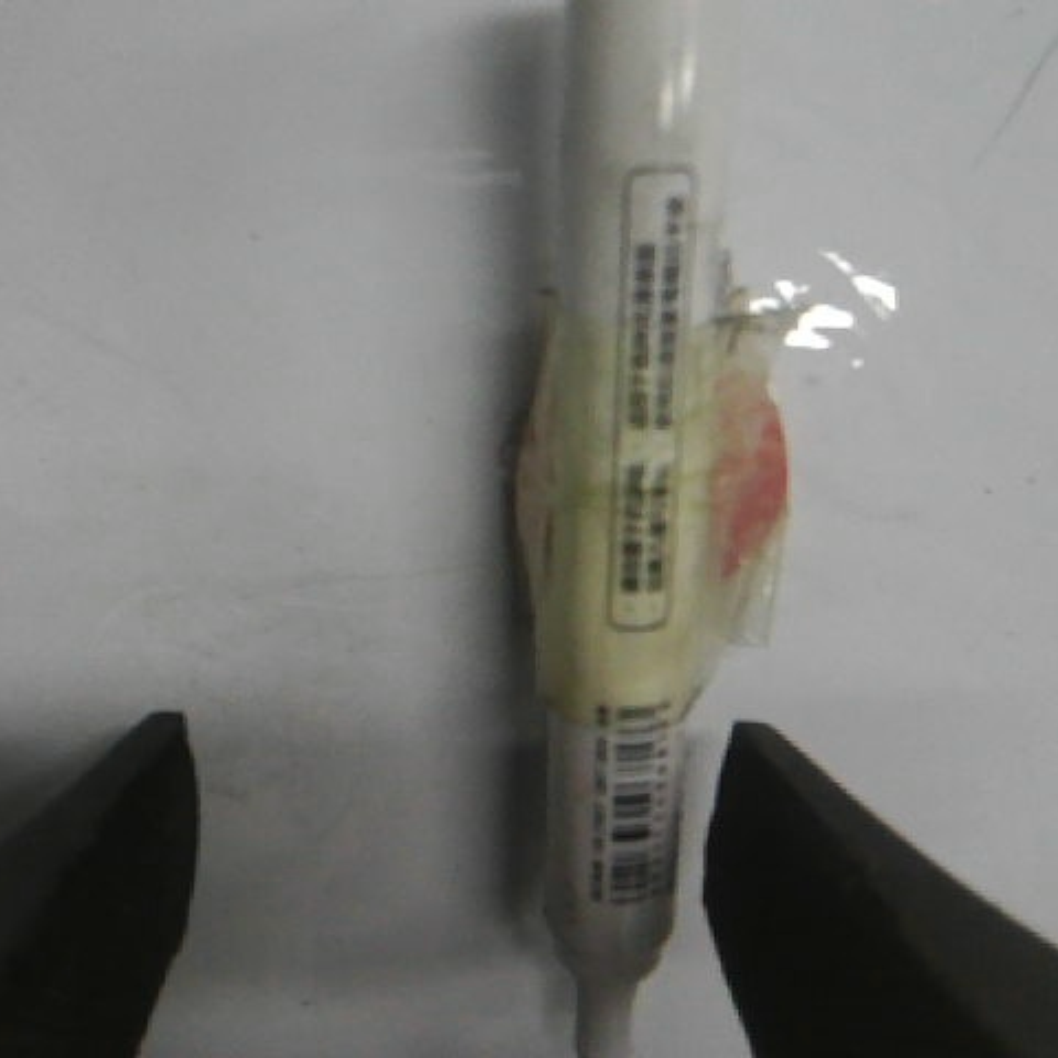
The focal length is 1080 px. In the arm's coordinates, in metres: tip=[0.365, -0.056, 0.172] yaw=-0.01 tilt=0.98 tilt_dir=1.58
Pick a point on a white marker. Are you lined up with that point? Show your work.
White marker: at (635, 439)
Going straight down, the gripper lands at: (453, 865)
Gap right in the image ≈ 0.016 m
Gap up in the image ≈ 0.021 m
Image right, in the arm's axes = (cos(yaw), sin(yaw)) = (cos(-0.01), sin(-0.01)) = (1.000, -0.010)
Image up, in the arm's axes = (-sin(yaw), cos(yaw)) = (0.010, 1.000)
Move = gap right × image right + gap up × image up = 0.016 × (1.000, -0.010) + 0.021 × (0.010, 1.000) = (0.016, 0.021) m
Goal = tip + move = (0.365, -0.056) + (0.016, 0.021) = (0.381, -0.035) m
Distance to move = √(0.016² + 0.021²) = 0.026 m
Lined up (within 0.02 m)? 0.026 ≥ 0.02, so no
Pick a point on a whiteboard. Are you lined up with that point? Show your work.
Whiteboard: at (84, 331)
Going straight down, the gripper lands at: (453, 865)
Gap right in the image ≈ -0.042 m
Gap up in the image ≈ 0.043 m
Image right, in the arm's axes = (cos(yaw), sin(yaw)) = (cos(-0.01), sin(-0.01)) = (1.000, -0.010)
Image up, in the arm's axes = (-sin(yaw), cos(yaw)) = (0.010, 1.000)
Move = gap right × image right + gap up × image up = -0.042 × (1.000, -0.010) + 0.043 × (0.010, 1.000) = (-0.042, 0.043) m
Goal = tip + move = (0.365, -0.056) + (-0.042, 0.043) = (0.323, -0.013) m
Distance to move = √((-0.042)² + 0.043²) = 0.060 m
Lined up (within 0.02 m)? 0.060 ≥ 0.02, so no
